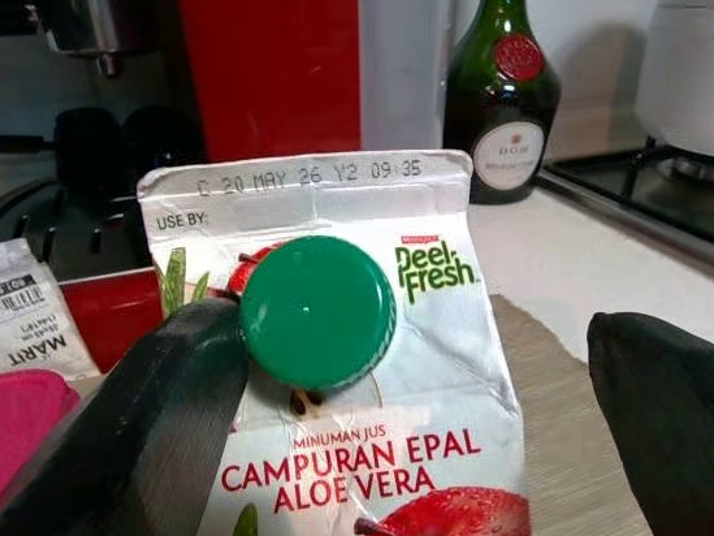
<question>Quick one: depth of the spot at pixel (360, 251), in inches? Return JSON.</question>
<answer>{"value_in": 4}</answer>
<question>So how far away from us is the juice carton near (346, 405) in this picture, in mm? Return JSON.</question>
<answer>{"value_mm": 98}</answer>
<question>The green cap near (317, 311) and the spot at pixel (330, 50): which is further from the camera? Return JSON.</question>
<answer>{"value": "spot at pixel (330, 50)"}</answer>
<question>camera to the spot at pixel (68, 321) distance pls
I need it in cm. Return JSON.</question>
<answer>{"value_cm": 22}</answer>
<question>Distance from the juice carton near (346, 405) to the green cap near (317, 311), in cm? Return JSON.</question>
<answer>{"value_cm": 2}</answer>
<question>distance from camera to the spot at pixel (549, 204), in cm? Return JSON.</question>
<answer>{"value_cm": 43}</answer>
